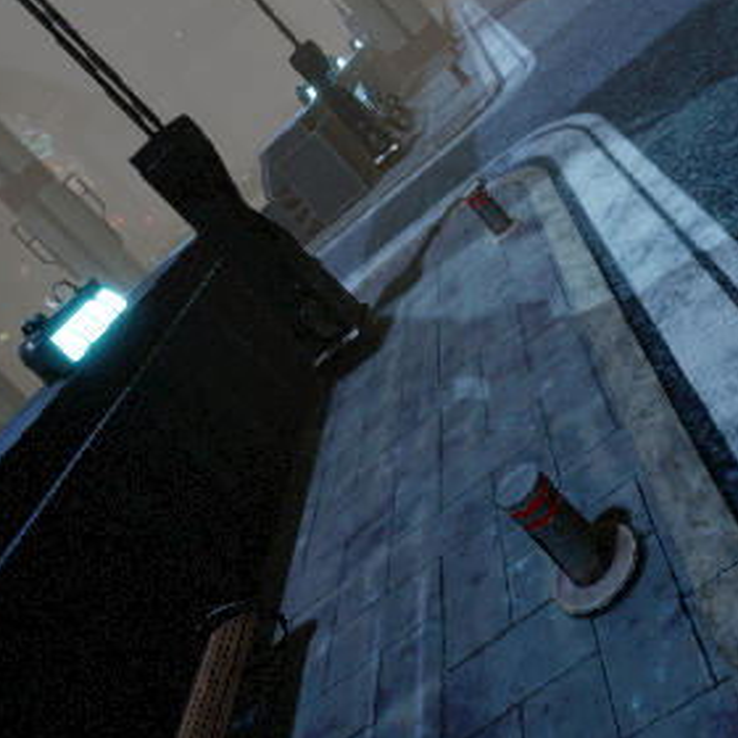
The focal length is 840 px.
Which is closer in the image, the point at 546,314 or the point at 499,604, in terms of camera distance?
the point at 499,604

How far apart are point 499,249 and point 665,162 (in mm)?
1974

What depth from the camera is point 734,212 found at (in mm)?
5372

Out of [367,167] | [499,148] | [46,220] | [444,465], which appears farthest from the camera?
[46,220]

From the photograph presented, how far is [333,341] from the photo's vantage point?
866 cm

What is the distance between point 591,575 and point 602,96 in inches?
290

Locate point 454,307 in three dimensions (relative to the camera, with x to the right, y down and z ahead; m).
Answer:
(0.83, -0.62, 7.99)

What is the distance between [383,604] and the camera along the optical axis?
5.20 metres

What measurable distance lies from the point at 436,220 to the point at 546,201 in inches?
119

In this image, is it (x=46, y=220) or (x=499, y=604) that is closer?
(x=499, y=604)

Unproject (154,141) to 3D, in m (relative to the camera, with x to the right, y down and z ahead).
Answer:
(-2.03, -2.19, 7.90)

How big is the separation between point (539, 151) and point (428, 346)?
3574mm

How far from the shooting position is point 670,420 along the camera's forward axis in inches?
171

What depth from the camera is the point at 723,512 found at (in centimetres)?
365

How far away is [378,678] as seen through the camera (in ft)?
15.5

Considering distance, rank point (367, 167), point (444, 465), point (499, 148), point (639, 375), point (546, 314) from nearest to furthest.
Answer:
point (639, 375) < point (444, 465) < point (546, 314) < point (499, 148) < point (367, 167)

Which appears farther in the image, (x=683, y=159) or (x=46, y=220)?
(x=46, y=220)

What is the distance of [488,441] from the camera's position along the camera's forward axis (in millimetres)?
5641

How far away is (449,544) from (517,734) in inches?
57.7

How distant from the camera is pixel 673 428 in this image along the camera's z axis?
4276mm

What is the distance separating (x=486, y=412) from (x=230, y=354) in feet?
10.2

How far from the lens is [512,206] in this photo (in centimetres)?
898

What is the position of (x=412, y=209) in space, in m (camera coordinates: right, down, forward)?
(0.68, -2.44, 12.50)
